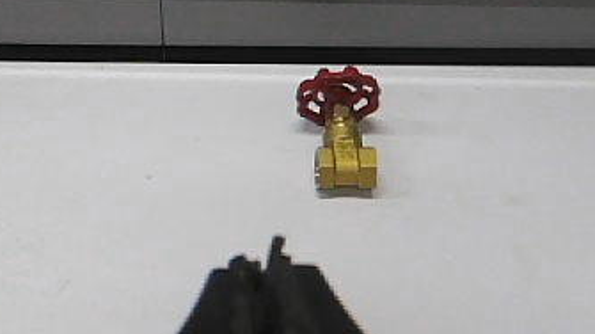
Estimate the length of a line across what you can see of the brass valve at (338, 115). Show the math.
True span ≈ 7.2 cm
Endpoints: (338, 71), (338, 187)
Span in the image = 187 − 71 = 116 px
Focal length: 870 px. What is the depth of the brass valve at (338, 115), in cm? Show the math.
Depth = focal length × true span ÷ span in the image = 870 × 7.2 ÷ 116 = 54.0 cm
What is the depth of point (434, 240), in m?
0.477
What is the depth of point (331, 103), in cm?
53.0
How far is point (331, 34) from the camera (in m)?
0.595
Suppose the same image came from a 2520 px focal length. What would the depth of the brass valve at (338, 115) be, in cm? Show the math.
Depth = focal length × true span ÷ span in the image = 2520 × 7.2 ÷ 116 = 156.4 cm
